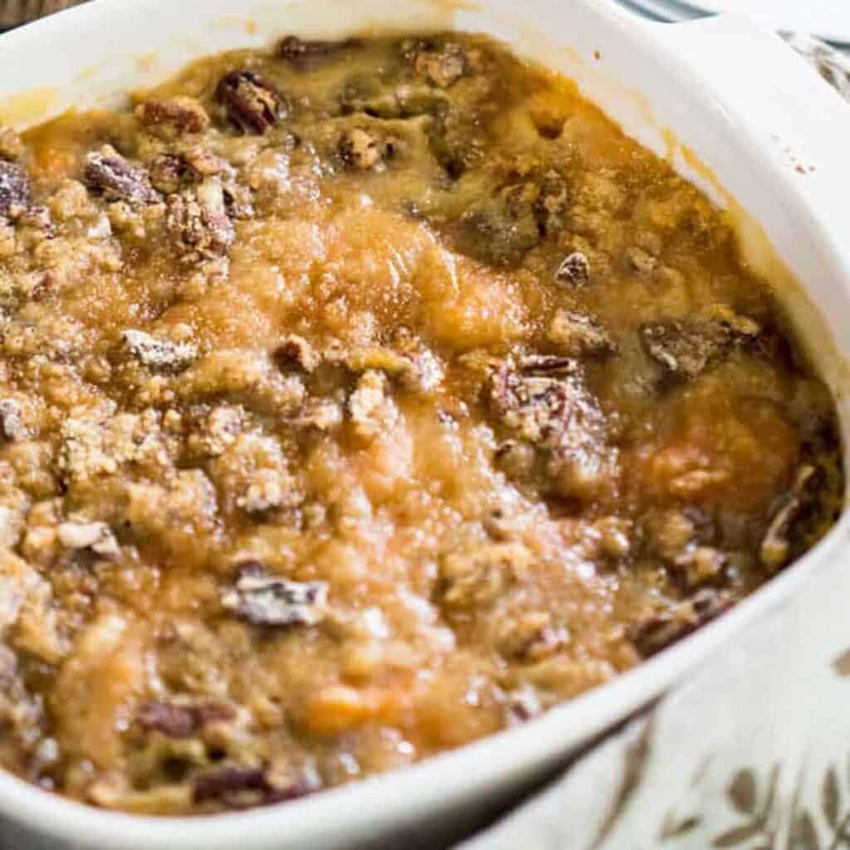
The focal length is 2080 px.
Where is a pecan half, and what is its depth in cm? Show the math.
Position in the image: (696, 342)
Edge pixels: (646, 351), (759, 329)
Size in pixels = √((759 − 646)² + (351 − 329)²) = 115 px
Real size ≈ 2.4 cm
Depth = focal length × real size ÷ size in pixels = 2080 × 2.4 ÷ 115 = 43.4 cm
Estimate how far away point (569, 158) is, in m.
0.469
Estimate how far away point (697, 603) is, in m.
0.390
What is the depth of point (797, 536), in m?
0.399
